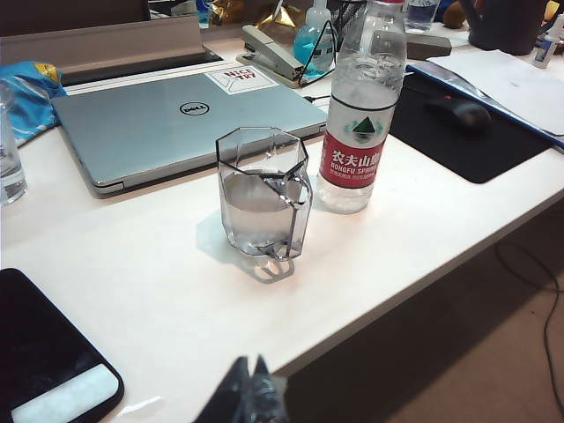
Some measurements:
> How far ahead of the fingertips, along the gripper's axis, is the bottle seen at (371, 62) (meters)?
Something like 0.299m.
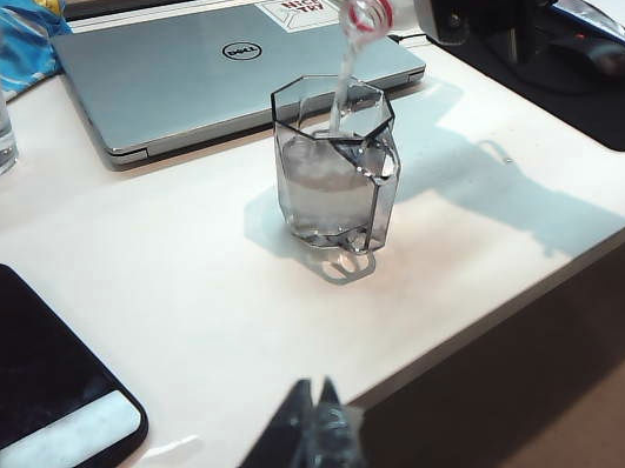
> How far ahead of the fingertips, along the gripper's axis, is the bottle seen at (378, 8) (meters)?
Something like 0.274m.
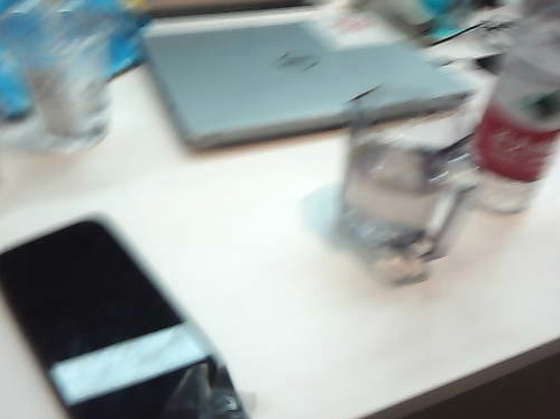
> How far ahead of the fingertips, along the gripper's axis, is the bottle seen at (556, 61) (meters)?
Something like 0.278m.
